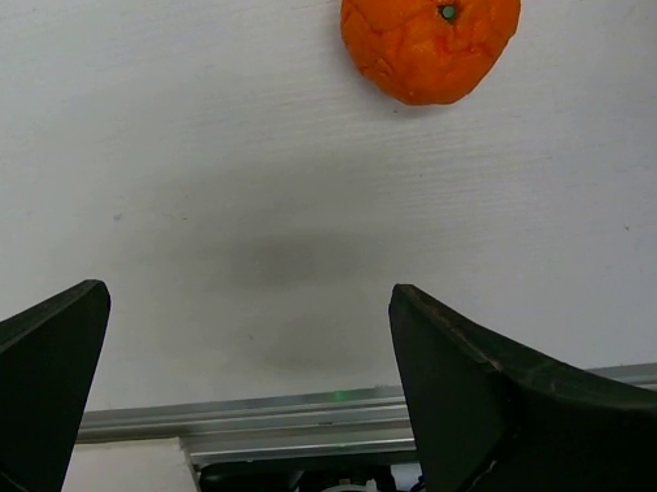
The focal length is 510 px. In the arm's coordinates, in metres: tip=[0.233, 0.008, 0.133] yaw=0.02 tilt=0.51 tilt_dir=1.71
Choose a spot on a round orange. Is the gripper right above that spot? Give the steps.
Round orange: at (431, 1)
Where the gripper would land: (272, 180)
Offset right in the image ≈ 0.058 m
Offset up in the image ≈ 0.081 m
Image right, in the arm's axes = (cos(yaw), sin(yaw)) = (cos(0.02), sin(0.02)) = (1.000, 0.020)
Image up, in the arm's axes = (-sin(yaw), cos(yaw)) = (-0.020, 1.000)
Move = offset right × image right + offset up × image up = 0.058 × (1.000, 0.020) + 0.081 × (-0.020, 1.000) = (0.056, 0.082) m
Goal = tip + move = (0.233, 0.008) + (0.056, 0.082) = (0.289, 0.090) m
Length of the move = √(0.056² + 0.082²) = 0.099 m
Lined up (within 0.02 m)? 0.099 ≥ 0.02, so no
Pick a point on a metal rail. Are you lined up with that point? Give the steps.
Metal rail: at (344, 421)
Where the gripper would land: (272, 180)
Offset right in the image ≈ 0.048 m
Offset up in the image ≈ -0.161 m
Image right, in the arm's axes = (cos(yaw), sin(yaw)) = (cos(0.02), sin(0.02)) = (1.000, 0.020)
Image up, in the arm's axes = (-sin(yaw), cos(yaw)) = (-0.020, 1.000)
Move = offset right × image right + offset up × image up = 0.048 × (1.000, 0.020) + (-0.161) × (-0.020, 1.000) = (0.051, -0.160) m
Goal = tip + move = (0.233, 0.008) + (0.051, -0.160) = (0.284, -0.152) m
Length of the move = √(0.051² + (-0.160)²) = 0.168 m
Lined up (within 0.02 m)? 0.168 ≥ 0.02, so no
